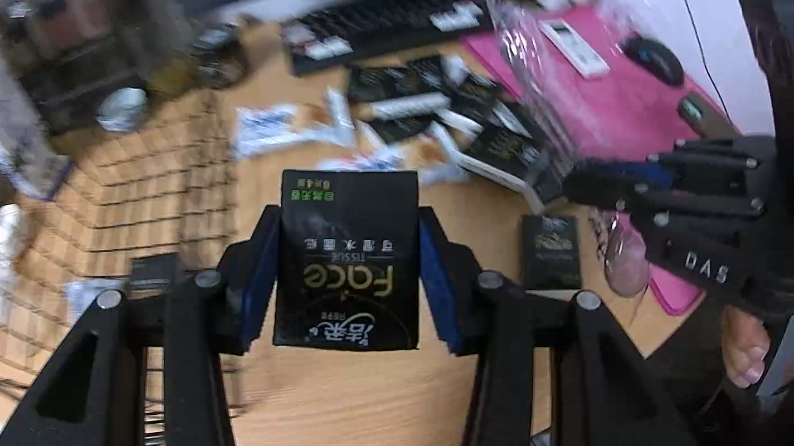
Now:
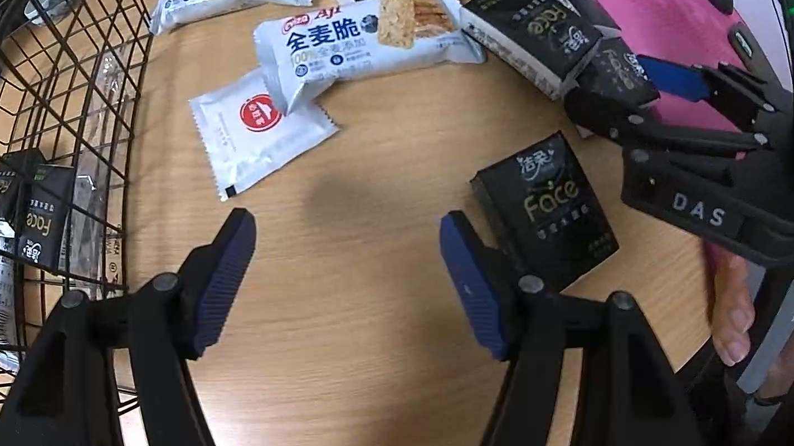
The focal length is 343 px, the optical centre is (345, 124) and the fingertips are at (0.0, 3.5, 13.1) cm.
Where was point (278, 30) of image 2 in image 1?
[337, 167]
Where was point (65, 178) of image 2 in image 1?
[165, 263]
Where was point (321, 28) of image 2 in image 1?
[363, 165]
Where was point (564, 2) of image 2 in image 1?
[522, 132]
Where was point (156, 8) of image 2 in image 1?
[234, 139]
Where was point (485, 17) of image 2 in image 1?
[467, 153]
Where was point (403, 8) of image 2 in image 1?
[414, 150]
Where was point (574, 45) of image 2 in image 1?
[531, 159]
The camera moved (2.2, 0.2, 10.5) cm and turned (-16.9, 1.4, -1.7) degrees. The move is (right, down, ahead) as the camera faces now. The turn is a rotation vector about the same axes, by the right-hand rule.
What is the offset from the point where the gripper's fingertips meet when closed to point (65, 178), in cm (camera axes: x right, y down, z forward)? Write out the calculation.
Same point in image 1: (165, 263)
Lens distortion: too large to triangulate
Estimated depth ≈ 14.1 cm
Right of the camera ≈ -15.5 cm
Down from the camera ≈ 3.0 cm
Offset = (right, down, depth) - fingertips = (-15.5, 3.0, 14.1) - (0.0, 3.5, 13.1) = (-15.5, -0.5, 1.0) cm
Is that point where the fingertips would close? no
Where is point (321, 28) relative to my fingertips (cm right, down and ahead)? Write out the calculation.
Same point in image 1: (363, 165)
Lens distortion: too large to triangulate
Estimated depth ≈ 16.2 cm
Right of the camera ≈ -1.2 cm
Down from the camera ≈ -4.7 cm
Offset = (right, down, depth) - fingertips = (-1.2, -4.7, 16.2) - (0.0, 3.5, 13.1) = (-1.2, -8.2, 3.1) cm
Is that point where the fingertips would close? no
